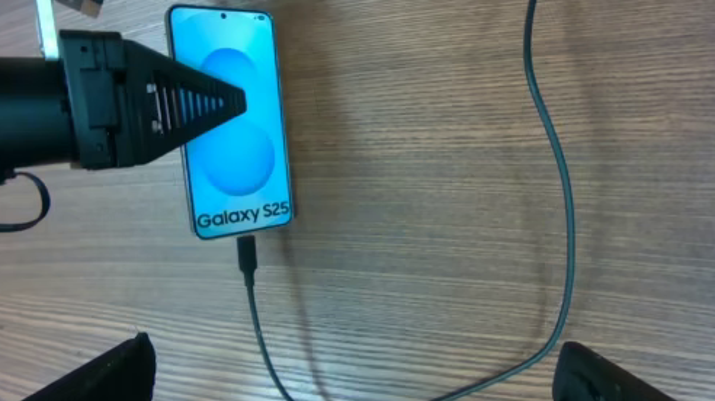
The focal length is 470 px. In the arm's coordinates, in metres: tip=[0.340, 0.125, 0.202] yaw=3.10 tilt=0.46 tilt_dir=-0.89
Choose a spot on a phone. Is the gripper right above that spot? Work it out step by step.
Phone: pixel (221, 38)
Spot straight below the gripper: (462, 219)
Gap right in the image ≈ -0.146 m
Gap up in the image ≈ 0.112 m
Image right, in the arm's axes = (cos(yaw), sin(yaw)) = (cos(3.10), sin(3.10)) = (-0.999, 0.042)
Image up, in the arm's axes = (-sin(yaw), cos(yaw)) = (-0.042, -0.999)
Move = gap right × image right + gap up × image up = -0.146 × (-0.999, 0.042) + 0.112 × (-0.042, -0.999) = (0.141, -0.118) m
Target = tip + move = (0.340, 0.125) + (0.141, -0.118) = (0.481, 0.007) m
Distance to move = √(0.141² + (-0.118)²) = 0.184 m
Lined up (within 0.02 m)? 0.184 ≥ 0.02, so no
